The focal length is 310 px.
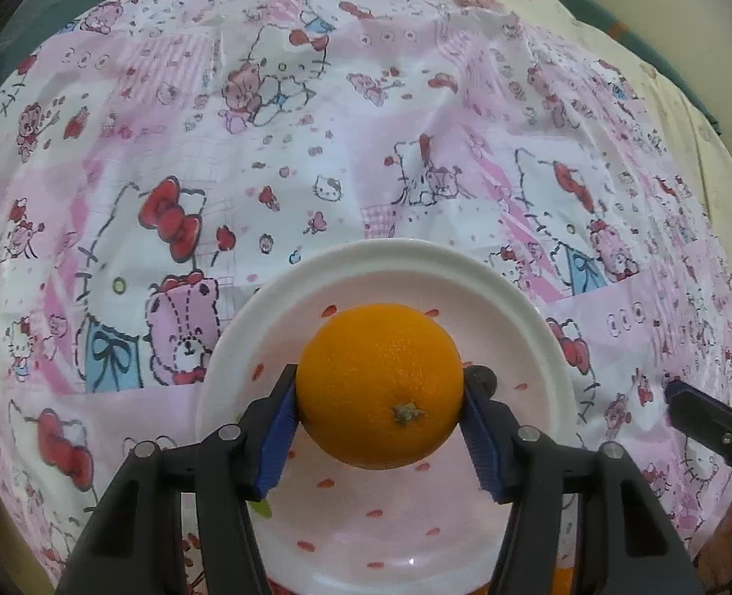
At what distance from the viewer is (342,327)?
0.335ft

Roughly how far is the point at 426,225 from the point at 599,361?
162 mm

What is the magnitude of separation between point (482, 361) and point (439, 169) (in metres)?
0.135

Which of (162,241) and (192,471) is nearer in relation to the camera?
(192,471)

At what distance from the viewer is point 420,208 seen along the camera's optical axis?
19.0 centimetres

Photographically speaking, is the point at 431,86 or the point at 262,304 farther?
the point at 431,86

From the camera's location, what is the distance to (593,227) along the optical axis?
21.5 centimetres

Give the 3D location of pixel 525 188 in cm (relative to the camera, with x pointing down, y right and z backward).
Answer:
(-9.0, 13.1, -21.9)

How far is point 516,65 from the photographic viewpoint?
247 millimetres

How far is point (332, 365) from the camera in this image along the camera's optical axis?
93mm

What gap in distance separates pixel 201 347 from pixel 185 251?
2.13 inches

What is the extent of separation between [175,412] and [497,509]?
0.180 metres

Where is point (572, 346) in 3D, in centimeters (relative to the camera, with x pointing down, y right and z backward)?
(3.4, 14.2, -17.6)

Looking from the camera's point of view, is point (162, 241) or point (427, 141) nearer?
point (162, 241)

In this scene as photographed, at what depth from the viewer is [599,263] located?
8.04 inches

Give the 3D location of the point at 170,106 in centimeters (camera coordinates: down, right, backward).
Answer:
(-15.7, -16.5, -18.1)

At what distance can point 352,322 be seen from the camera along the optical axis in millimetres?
102

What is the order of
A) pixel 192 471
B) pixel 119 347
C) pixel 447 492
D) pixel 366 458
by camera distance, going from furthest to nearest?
pixel 447 492, pixel 119 347, pixel 366 458, pixel 192 471

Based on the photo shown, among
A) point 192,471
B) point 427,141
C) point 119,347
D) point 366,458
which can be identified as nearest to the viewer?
point 192,471

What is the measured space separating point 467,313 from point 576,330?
91 millimetres

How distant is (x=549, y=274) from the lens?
0.192 m

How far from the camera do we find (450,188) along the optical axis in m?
0.201

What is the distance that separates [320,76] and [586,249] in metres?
0.266
